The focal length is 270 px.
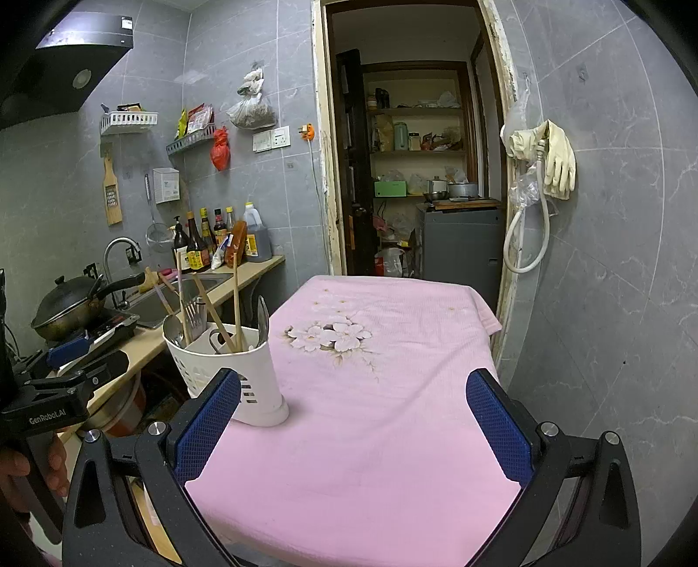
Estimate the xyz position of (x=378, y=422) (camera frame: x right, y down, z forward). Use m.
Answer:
(0.037, 0.172, 0.333)

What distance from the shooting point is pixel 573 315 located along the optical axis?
0.591 meters

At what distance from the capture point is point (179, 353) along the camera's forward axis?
0.305 meters

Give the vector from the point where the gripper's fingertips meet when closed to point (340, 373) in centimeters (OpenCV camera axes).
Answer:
(-1.8, 9.5, 30.4)

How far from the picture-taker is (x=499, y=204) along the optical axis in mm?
1172

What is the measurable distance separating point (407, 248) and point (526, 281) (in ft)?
3.880

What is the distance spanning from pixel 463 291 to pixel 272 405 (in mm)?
554

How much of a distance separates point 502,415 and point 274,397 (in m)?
0.311

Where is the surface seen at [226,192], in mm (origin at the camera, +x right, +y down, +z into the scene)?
(-566, -466, 1067)

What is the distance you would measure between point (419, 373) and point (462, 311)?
244 millimetres

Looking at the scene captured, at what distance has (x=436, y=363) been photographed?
433 mm

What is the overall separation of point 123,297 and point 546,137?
1.479 m

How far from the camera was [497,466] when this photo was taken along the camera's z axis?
0.771 ft

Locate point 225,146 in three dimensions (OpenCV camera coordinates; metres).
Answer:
(-0.535, -0.636, 0.935)

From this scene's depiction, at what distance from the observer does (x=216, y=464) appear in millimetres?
263

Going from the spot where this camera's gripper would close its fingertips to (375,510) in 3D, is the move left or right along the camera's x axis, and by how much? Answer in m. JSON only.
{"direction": "right", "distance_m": 0.025}

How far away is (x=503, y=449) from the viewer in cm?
7.0

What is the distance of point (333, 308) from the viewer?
64.5cm

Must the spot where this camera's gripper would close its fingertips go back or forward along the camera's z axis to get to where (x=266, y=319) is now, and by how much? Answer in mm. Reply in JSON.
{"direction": "forward", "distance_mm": 168}

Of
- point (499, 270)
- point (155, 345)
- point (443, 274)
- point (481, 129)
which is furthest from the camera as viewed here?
point (481, 129)

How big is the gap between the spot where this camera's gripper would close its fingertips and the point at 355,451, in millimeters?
225

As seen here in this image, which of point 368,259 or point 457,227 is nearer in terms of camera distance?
point 457,227

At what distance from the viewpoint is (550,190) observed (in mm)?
595

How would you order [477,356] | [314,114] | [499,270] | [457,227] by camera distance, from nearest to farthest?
[477,356]
[314,114]
[499,270]
[457,227]

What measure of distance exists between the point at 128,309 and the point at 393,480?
1015mm

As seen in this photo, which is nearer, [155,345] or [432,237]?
[155,345]
